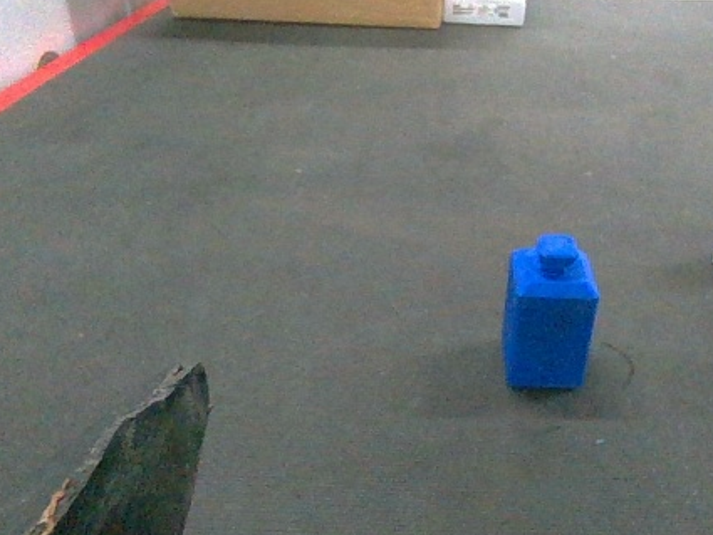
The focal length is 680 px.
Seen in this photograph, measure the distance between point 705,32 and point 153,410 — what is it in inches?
49.57

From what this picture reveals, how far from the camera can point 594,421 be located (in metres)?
0.379

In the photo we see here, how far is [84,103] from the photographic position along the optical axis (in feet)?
2.763

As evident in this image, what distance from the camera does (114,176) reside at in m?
0.672

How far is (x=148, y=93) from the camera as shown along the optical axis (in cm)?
86.7

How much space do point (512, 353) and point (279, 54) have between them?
28.94 inches

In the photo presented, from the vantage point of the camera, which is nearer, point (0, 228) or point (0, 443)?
point (0, 443)

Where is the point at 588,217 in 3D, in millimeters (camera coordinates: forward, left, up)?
(572, -201, 44)

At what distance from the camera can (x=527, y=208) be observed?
0.588 meters

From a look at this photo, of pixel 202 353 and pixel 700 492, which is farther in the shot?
pixel 202 353

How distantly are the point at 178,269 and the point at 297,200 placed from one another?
0.132 meters

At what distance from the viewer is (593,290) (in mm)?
364

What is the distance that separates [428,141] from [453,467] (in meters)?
0.432

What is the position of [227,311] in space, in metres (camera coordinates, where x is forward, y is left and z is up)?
(0.483, 0.088, -0.030)

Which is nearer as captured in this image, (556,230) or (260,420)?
(260,420)

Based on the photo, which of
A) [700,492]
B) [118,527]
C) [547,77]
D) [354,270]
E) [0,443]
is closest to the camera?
[118,527]

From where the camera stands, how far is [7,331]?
477 mm

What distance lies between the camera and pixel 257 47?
1022 millimetres

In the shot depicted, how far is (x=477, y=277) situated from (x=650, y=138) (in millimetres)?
355

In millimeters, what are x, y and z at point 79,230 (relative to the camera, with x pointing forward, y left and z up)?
(586, 227, 31)

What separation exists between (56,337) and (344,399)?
0.202 meters

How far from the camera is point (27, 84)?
91.4 cm

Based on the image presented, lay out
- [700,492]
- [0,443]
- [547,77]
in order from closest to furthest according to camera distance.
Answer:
[700,492] < [0,443] < [547,77]
